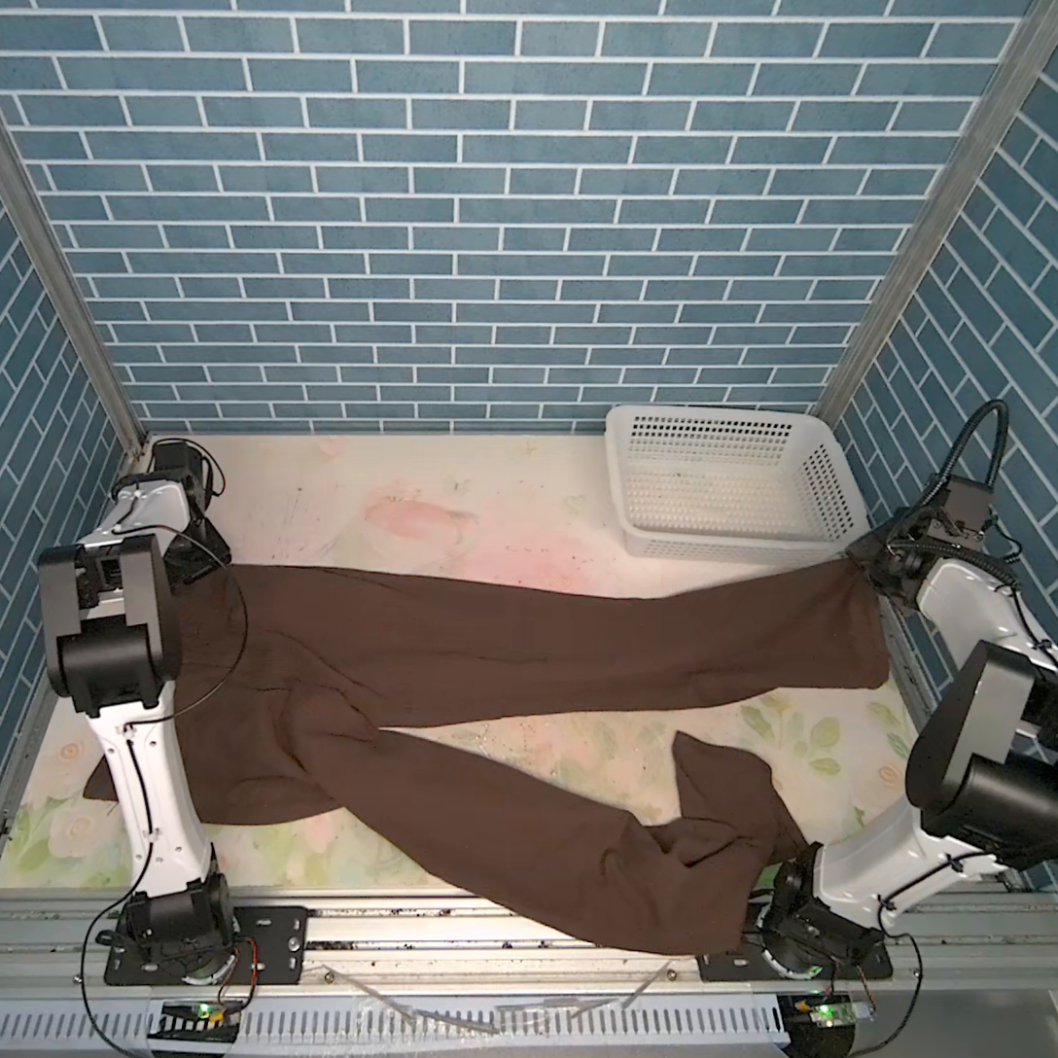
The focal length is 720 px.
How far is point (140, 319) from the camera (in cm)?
109.3
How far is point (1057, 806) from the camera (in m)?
0.464
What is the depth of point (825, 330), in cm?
111.2
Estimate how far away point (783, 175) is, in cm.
92.4
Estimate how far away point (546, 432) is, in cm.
127.2
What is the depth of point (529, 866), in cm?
78.8
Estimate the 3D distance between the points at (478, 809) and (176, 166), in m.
0.870
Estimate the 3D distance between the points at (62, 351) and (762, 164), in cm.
100.5
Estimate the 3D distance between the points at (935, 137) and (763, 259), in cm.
23.1
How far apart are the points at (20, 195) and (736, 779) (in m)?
1.146
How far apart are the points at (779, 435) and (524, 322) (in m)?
0.449
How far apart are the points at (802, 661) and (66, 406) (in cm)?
109.5
